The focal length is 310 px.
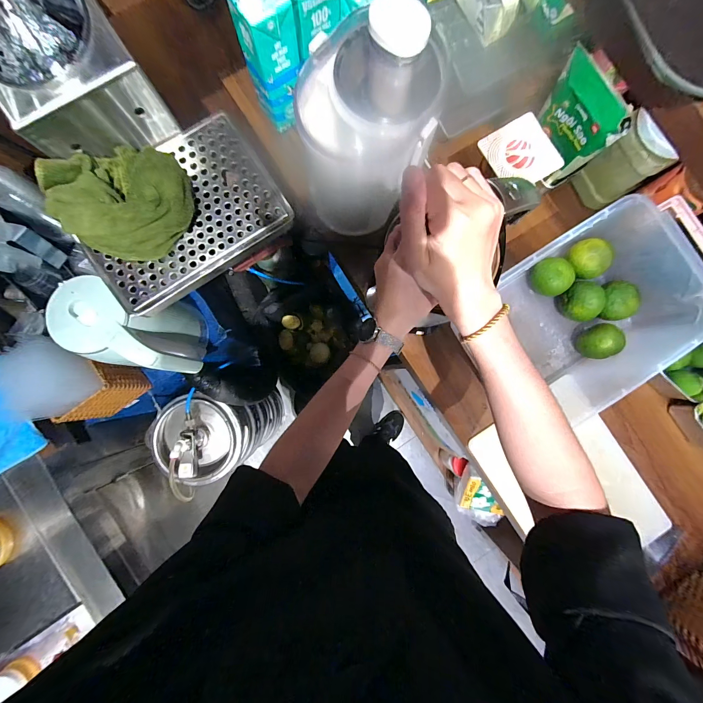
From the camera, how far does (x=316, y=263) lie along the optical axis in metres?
1.023

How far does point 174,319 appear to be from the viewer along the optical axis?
2.082 feet

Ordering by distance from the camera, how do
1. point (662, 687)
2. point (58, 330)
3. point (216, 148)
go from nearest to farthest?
point (662, 687) → point (216, 148) → point (58, 330)

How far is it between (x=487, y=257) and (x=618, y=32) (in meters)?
0.304

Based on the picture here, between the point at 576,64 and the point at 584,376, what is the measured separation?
507mm

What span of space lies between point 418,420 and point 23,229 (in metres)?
1.205

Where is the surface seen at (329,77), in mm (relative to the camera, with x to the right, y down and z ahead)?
(-31, -386, 432)

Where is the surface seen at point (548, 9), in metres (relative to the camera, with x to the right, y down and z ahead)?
(0.263, -0.455, 0.408)

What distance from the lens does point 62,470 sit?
671 millimetres

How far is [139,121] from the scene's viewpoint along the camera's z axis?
1.145 feet

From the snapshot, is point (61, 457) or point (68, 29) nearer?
point (68, 29)

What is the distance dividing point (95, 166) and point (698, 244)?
2.787ft

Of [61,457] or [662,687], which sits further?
[61,457]

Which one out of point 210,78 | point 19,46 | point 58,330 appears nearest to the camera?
point 19,46

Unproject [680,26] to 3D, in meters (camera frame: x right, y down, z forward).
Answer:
(0.323, -0.320, 0.302)

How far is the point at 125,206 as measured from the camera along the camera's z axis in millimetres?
312

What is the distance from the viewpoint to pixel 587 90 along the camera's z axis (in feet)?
1.532

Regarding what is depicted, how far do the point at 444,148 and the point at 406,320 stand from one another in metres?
0.494

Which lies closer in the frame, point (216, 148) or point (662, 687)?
point (662, 687)

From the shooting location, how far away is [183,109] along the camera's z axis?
669 mm

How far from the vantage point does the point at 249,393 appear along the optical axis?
1.073m

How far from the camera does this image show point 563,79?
48.3cm

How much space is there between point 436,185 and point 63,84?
1.206 feet
